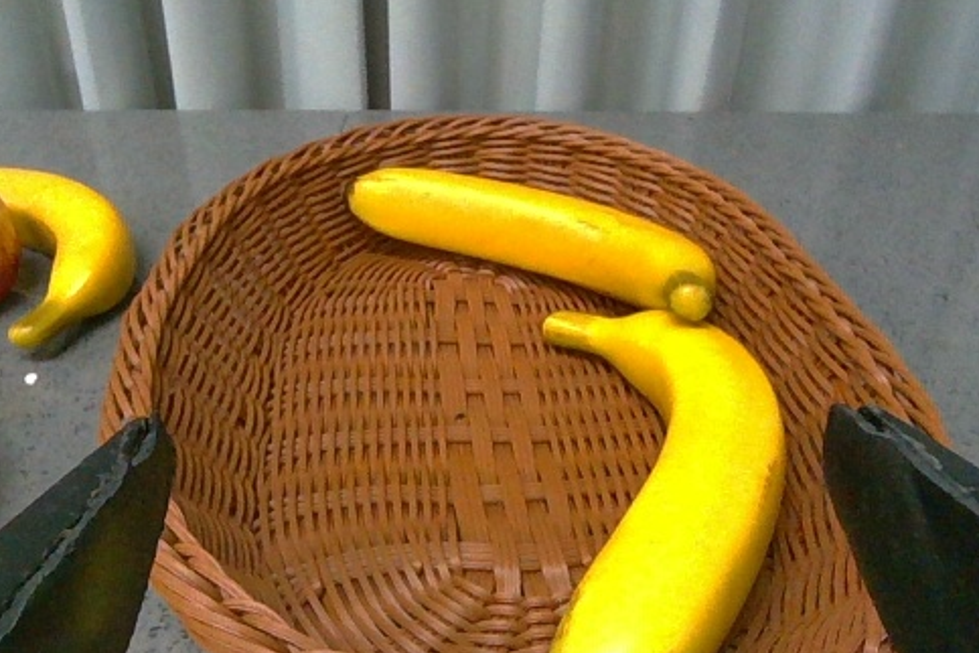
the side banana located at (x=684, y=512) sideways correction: right 2.8 in
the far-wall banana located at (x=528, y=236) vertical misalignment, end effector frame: down 4.6 in
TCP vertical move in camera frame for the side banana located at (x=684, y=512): down
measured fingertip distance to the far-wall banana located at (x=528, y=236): 11.3 in
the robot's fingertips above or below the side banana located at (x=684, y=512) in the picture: above
